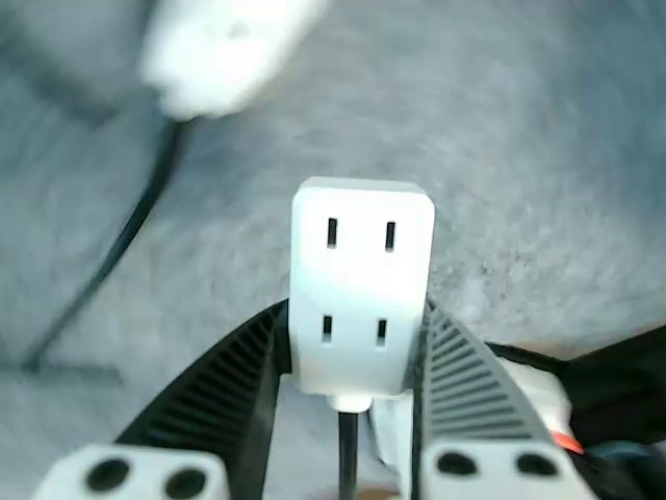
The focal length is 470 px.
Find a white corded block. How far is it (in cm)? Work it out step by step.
Position in the image: (361, 233)
Endpoints: (289, 292), (424, 299)
Apparent size = sqrt((424 - 289)**2 + (299 - 292)**2) = 135 px
Real size ~ 3.2 cm
Distance from the camera = focal length * real size / apparent size = 470 * 3.2 / 135 = 11.1 cm
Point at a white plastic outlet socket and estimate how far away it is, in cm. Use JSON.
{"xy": [211, 54], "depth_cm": 16.1}
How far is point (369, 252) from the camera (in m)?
0.107
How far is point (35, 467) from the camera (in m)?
0.243
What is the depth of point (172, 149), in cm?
17.5
